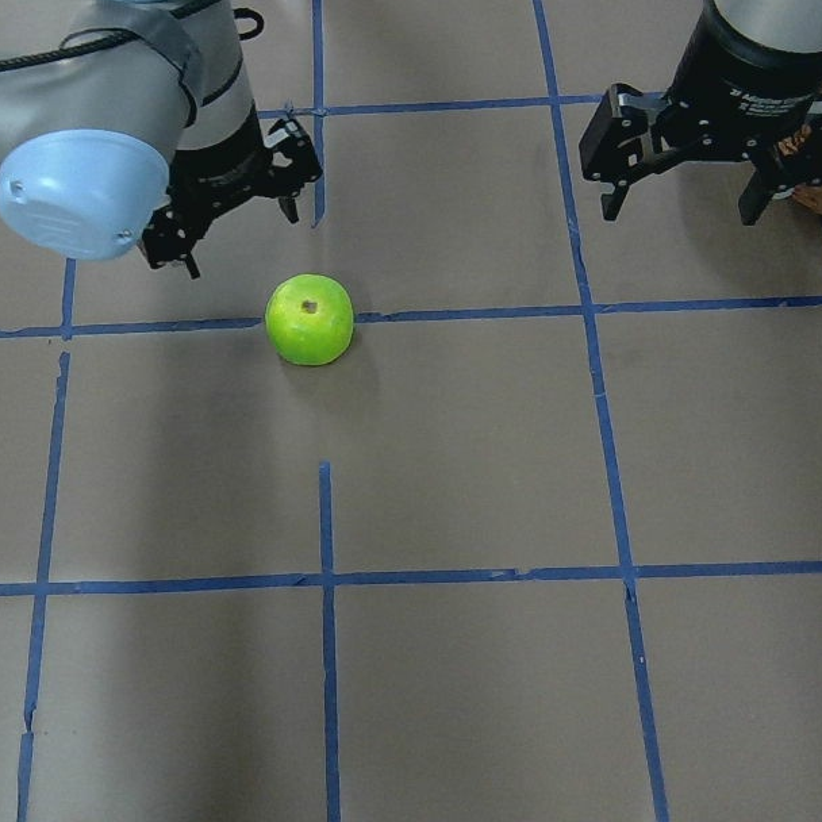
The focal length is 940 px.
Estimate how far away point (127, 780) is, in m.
0.73
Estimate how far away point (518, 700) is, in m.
0.74
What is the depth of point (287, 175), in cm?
73.3
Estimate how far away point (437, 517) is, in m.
0.80
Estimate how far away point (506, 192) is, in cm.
93.1
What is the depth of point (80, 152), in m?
0.45
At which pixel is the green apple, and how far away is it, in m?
(310, 319), 0.812 m
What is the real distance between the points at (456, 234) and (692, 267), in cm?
22.1
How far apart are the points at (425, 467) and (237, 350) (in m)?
0.20
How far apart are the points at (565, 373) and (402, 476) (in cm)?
17.6
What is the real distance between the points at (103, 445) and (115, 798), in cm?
28.5
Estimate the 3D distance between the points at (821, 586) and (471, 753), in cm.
31.7
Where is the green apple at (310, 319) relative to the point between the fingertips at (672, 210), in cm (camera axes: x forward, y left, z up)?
17.2, 24.4, -7.1
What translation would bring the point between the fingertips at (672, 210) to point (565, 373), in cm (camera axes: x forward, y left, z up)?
20.9, 1.4, -11.9
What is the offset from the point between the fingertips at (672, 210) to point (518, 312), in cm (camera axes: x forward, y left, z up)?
23.4, 5.1, -6.4
